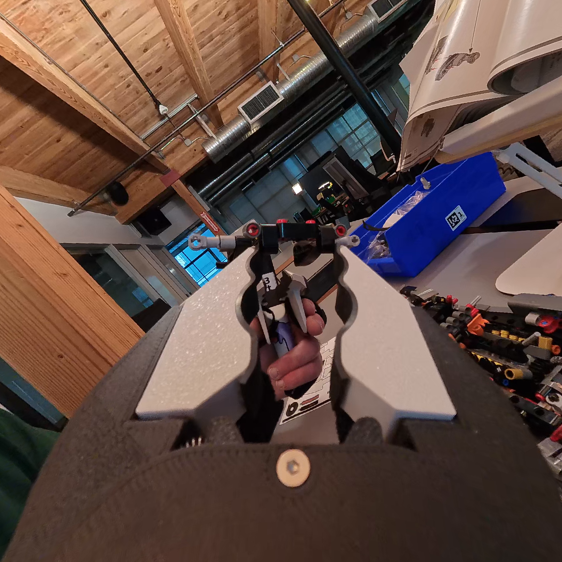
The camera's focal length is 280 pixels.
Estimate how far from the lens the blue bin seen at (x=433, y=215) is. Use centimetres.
47.9 centimetres or so.
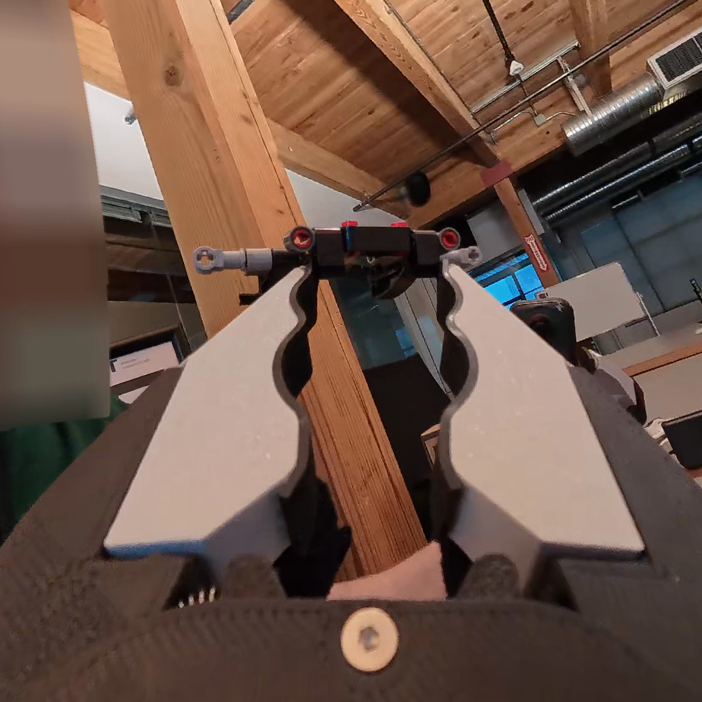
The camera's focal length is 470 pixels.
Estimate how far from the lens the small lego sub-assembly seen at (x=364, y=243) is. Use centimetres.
13.8 centimetres or so.
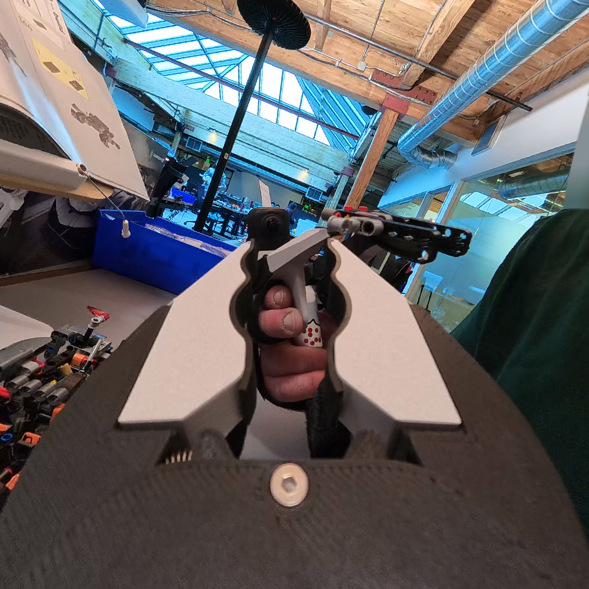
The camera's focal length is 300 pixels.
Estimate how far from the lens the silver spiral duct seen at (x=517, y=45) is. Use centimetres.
193.1 centimetres or so.
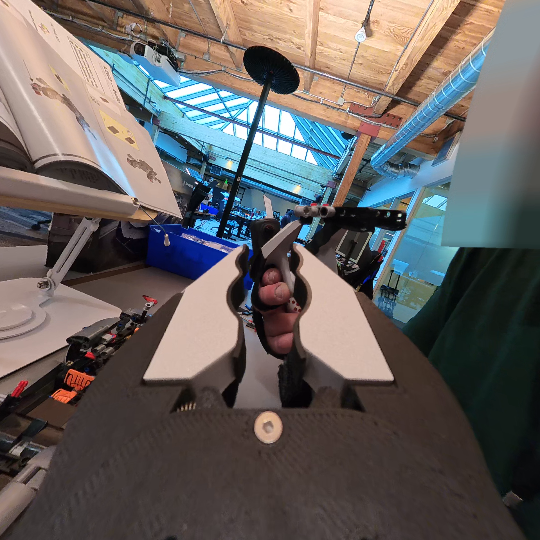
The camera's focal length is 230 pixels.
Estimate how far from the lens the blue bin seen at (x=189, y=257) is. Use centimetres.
58.1 centimetres or so.
